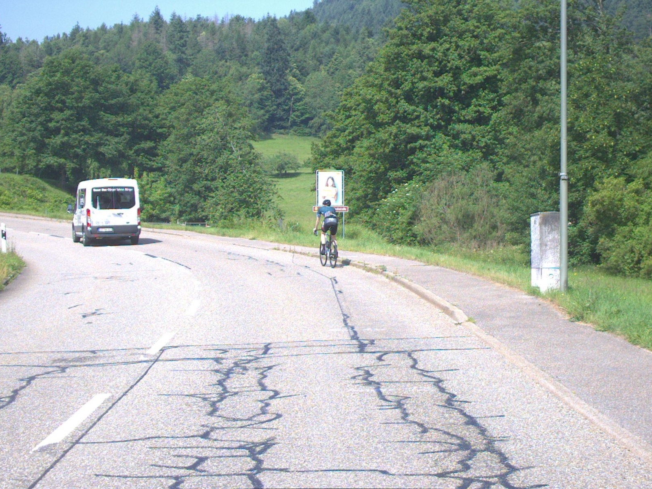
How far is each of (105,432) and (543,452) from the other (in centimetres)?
309

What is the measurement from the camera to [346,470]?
8.05 m

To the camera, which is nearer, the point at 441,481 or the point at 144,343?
the point at 441,481

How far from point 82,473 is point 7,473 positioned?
0.48m

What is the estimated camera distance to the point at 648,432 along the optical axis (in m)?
9.11

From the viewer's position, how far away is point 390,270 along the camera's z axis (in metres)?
30.5

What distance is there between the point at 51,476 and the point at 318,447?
5.86 feet

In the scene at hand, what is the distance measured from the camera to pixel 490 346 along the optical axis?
586 inches

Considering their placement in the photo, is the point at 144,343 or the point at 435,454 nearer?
the point at 435,454

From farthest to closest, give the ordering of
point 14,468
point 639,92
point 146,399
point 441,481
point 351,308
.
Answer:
point 639,92, point 351,308, point 146,399, point 14,468, point 441,481

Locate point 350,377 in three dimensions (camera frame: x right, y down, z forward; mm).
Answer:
(223, 1186, 12547)

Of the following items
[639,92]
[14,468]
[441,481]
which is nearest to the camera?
[441,481]

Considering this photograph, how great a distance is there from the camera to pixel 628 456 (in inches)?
330

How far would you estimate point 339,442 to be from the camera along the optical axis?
9.14 metres

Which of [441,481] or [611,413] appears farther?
[611,413]

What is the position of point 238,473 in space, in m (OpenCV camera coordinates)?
(-0.51, 1.32, 8.09)

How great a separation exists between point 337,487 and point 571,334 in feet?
27.6

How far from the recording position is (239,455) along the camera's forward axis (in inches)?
341

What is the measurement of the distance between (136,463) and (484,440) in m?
2.25

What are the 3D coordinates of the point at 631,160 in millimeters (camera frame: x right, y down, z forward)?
(15533, -4247, 70933)

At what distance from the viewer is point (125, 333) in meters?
17.8

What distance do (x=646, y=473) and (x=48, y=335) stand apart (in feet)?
37.3

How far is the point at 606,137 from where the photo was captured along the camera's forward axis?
69.9m
